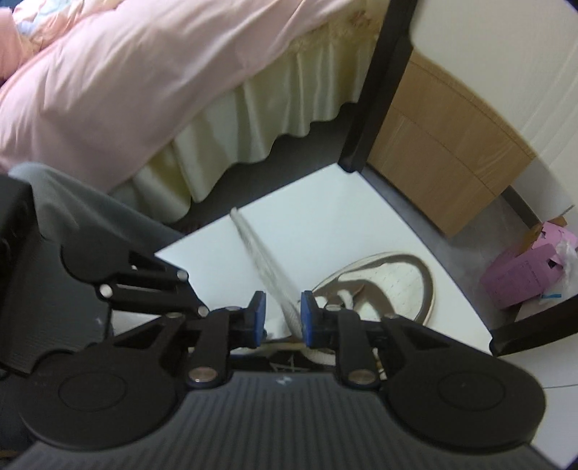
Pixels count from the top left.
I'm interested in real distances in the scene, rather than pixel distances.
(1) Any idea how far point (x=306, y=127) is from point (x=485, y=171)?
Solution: 47 cm.
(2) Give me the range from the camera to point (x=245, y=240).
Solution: 29 cm.
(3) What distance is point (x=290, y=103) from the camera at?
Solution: 60 cm.
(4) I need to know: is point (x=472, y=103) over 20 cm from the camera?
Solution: Yep.
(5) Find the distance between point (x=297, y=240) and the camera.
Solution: 30 cm.
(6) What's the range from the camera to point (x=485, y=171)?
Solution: 47 cm.
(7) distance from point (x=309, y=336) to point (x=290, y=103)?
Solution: 62 cm.
